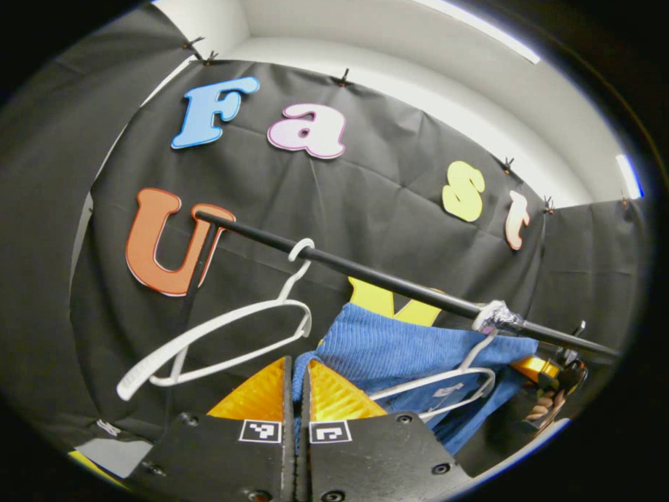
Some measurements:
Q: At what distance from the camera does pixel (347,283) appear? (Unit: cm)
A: It's about 54.6 centimetres away.
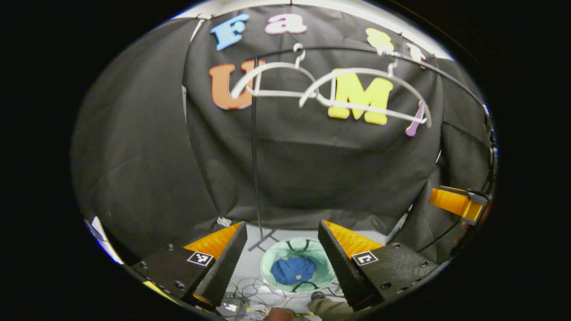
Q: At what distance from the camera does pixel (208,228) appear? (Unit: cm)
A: It's about 97.0 centimetres away.
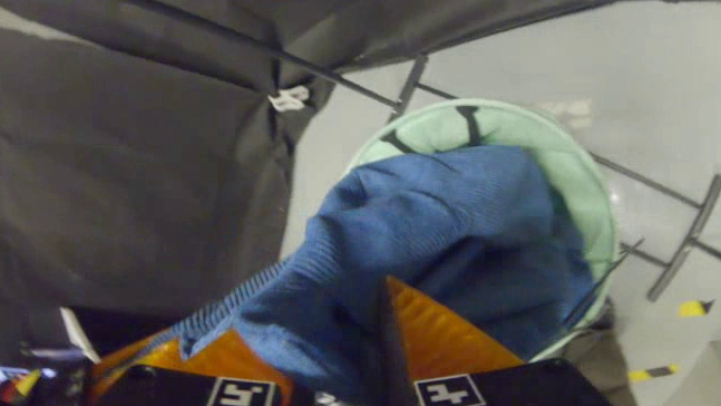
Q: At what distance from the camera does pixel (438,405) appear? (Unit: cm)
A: It's about 6.8 centimetres away.
